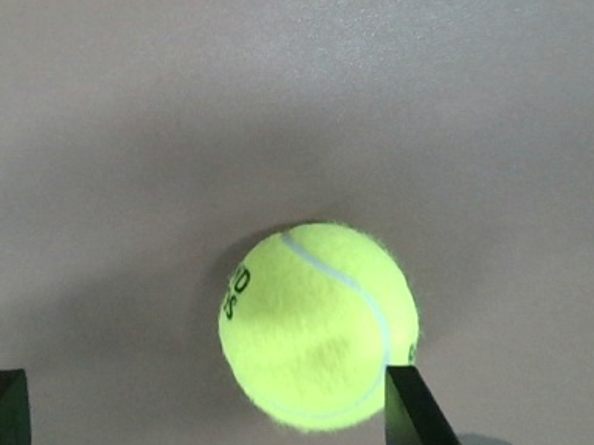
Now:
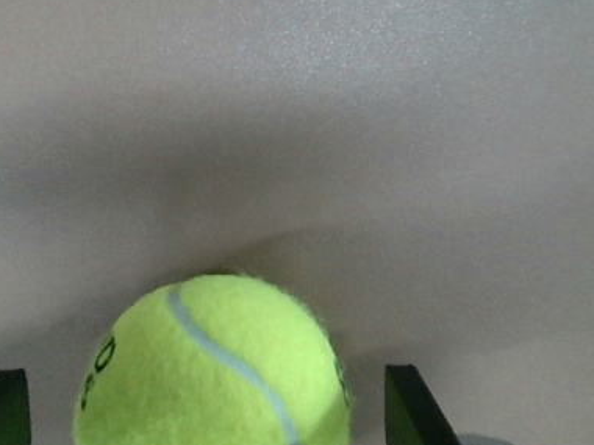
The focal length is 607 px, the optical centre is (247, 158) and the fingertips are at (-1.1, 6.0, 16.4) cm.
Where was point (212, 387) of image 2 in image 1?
[327, 292]
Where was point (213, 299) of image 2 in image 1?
[317, 236]
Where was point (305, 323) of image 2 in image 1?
[382, 251]
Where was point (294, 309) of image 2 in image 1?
[373, 242]
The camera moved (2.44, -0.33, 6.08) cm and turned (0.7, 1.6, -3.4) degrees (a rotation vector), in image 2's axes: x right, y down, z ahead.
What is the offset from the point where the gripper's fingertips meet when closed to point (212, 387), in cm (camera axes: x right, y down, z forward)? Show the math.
Match in image 1: (327, 292)
Lens distortion: small
With the camera's turn undone = (327, 292) rotated by (-0.7, -1.6, 3.4) degrees = (302, 303)
Disparity in x = 302 − 212 = 90 px
Pixels from centre = 302 − 247 = 55 px
Depth = (focal length × move right − pixels from centre × move ahead) / disparity = (607 × 2.44 − 55 × 6.08) / 90 = (1481.08 − 334.4) / 90 = 1146.68 / 90 = 12.7 cm
Right of the camera = (x − centre x) × depth / focal length = (212 − 247) × 12.7 / 607 = -0.7 cm
Down from the camera = (y − centre y) × depth / focal length = (387 − 158) × 12.7 / 607 = 4.8 cm
Offset = (right, down, depth) − fingertips = (-0.7, 4.8, 12.7) − (-1.1, 6.0, 16.4) = (0.4, -1.2, -3.7) cm
If I closed now, would that point be between the fingertips? maybe
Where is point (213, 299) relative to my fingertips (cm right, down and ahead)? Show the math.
Match in image 1: (317, 236)
Lens distortion: small
With the camera's turn undone = (317, 236) rotated by (-0.7, -1.6, 3.4) degrees = (295, 247)
Disparity in x = 295 − 213 = 82 px
Pixels from centre = 295 − 247 = 48 px
Depth = (focal length × move right − pixels from centre × move ahead) / disparity = (607 × 2.44 − 48 × 6.08) / 82 = (1481.08 − 291.84) / 82 = 1189.24 / 82 = 14.5 cm
Right of the camera = (x − centre x) × depth / focal length = (213 − 247) × 14.5 / 607 = -0.8 cm
Down from the camera = (y − centre y) × depth / focal length = (299 − 158) × 14.5 / 607 = 3.4 cm
Offset = (right, down, depth) − fingertips = (-0.8, 3.4, 14.5) − (-1.1, 6.0, 16.4) = (0.3, -2.6, -1.9) cm
If I closed now, would that point be between the fingertips? no
